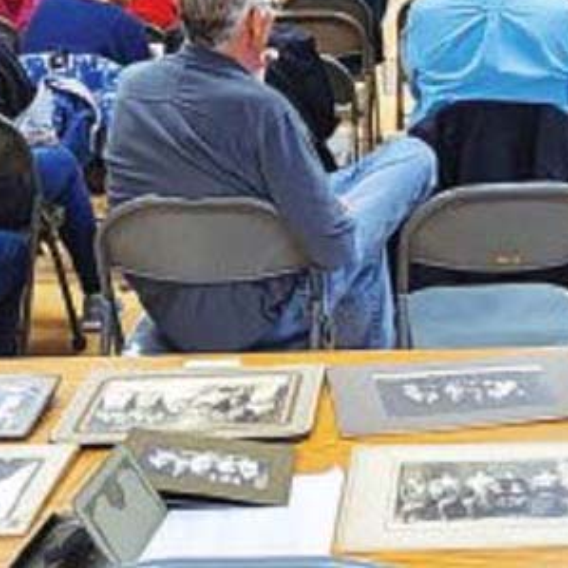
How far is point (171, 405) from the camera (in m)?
1.957
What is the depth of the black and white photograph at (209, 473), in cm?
171.4
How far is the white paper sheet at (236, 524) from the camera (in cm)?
160.8
